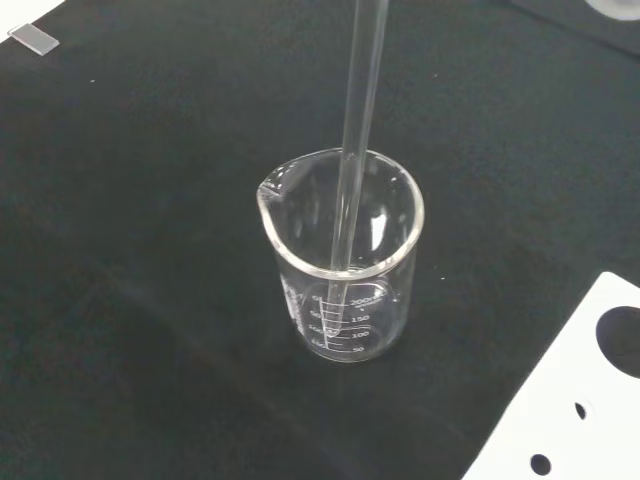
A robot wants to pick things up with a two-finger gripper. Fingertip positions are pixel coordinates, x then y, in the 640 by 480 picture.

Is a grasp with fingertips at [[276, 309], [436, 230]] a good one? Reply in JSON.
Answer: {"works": true}

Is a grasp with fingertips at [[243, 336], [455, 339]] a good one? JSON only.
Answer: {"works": false, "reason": "slips"}

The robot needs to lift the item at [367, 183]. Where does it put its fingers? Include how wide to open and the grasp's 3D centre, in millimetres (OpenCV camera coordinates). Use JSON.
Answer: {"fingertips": [[243, 250], [440, 241]], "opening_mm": 90, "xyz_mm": [8, 2, 279]}

